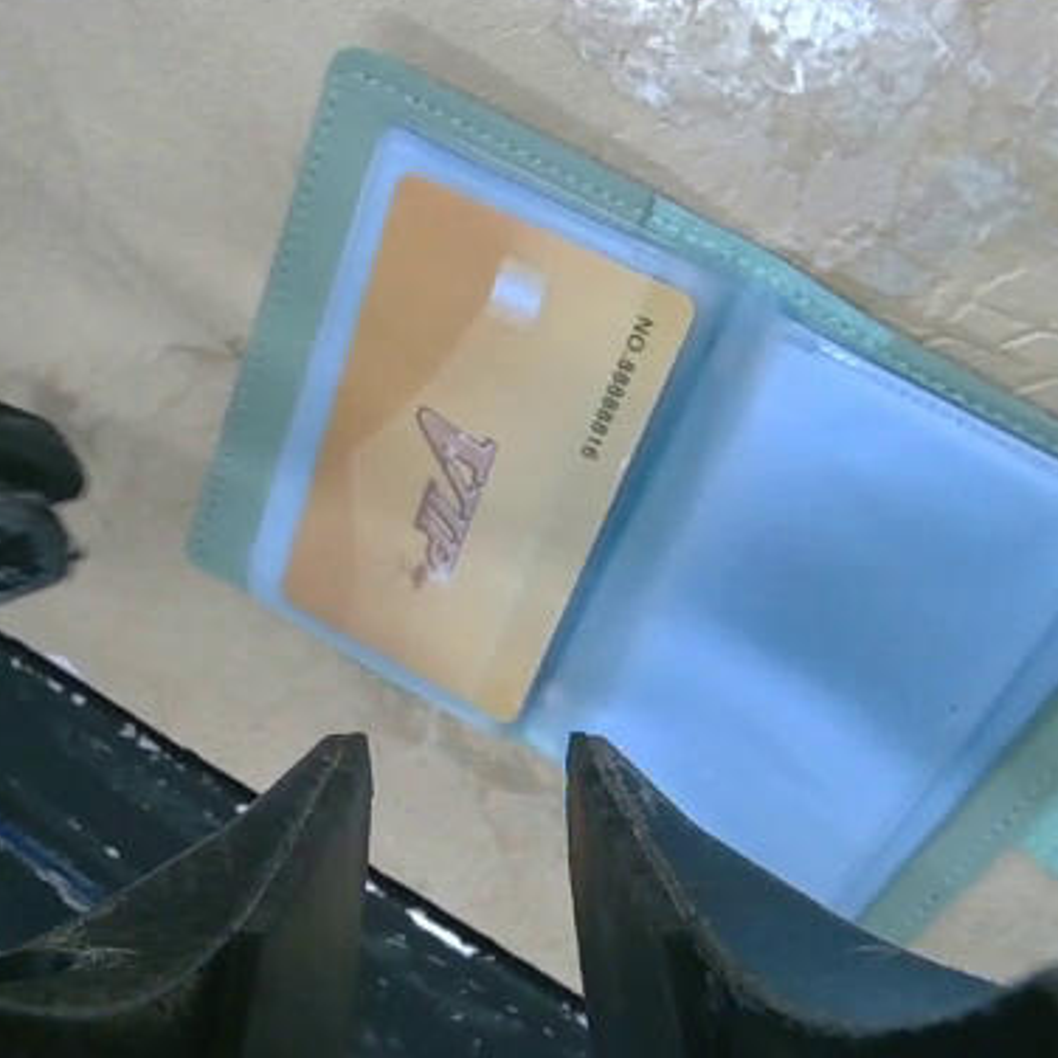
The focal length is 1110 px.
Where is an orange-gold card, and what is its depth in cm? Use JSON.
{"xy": [510, 358], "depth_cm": 18.7}
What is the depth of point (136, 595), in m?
0.27
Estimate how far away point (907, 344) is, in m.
0.16
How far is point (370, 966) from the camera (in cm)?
26.7
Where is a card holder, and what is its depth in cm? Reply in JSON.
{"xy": [859, 597], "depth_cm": 16.7}
